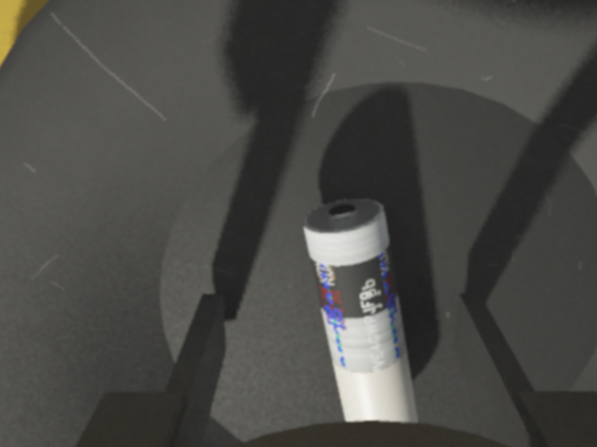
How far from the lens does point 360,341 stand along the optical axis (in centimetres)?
14.1

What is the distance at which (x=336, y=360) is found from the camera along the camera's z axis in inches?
5.89

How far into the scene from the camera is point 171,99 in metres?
0.13

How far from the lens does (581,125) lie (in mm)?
138

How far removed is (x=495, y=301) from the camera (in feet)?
0.53

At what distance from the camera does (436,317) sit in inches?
6.41
